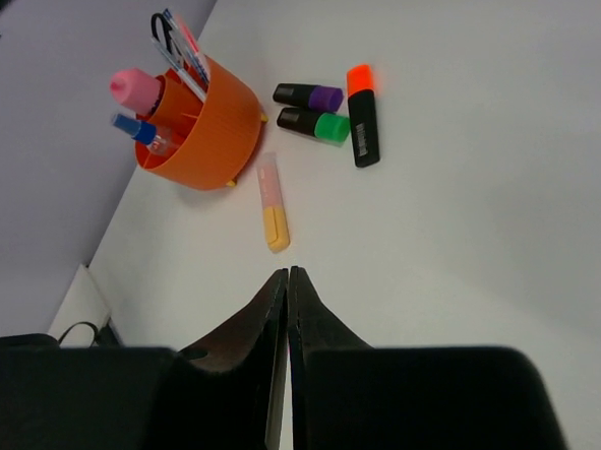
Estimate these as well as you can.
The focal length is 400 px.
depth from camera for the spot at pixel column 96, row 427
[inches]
I'd estimate 1.2in.
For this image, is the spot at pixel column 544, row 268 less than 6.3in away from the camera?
No
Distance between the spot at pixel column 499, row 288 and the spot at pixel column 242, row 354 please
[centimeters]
roughly 23.7cm
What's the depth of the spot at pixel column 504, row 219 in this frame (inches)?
10.7in.
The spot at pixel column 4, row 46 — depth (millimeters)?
557mm, roughly.
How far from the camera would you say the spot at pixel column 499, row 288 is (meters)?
Looks like 0.262m.
